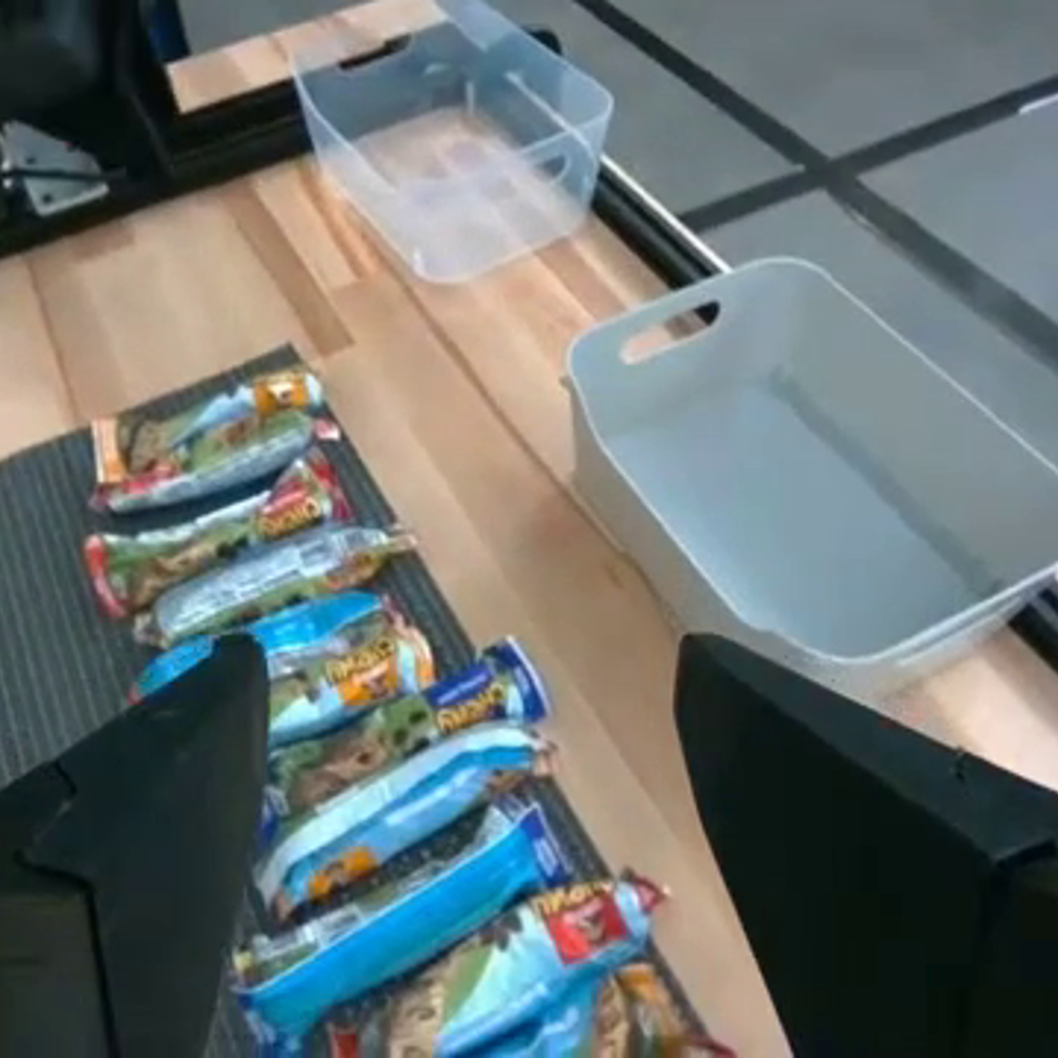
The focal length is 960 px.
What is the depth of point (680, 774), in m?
0.396
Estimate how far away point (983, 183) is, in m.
1.936
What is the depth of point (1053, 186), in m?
1.909
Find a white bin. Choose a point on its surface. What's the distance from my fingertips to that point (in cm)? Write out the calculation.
Where the fingertips would meet: at (493, 682), depth ≈ 10.9 cm
White bin: at (841, 518), depth ≈ 46.1 cm
Forward = object depth - fingertip depth = 46.1 - 10.9 = 35.2 cm
Right of the fingertips ≈ 20.3 cm
Down from the fingertips ≈ -1.9 cm
Total distance = √(forward² + right² + down²) = √(35.2² + 20.3² + (-1.9)²) = 40.7 cm
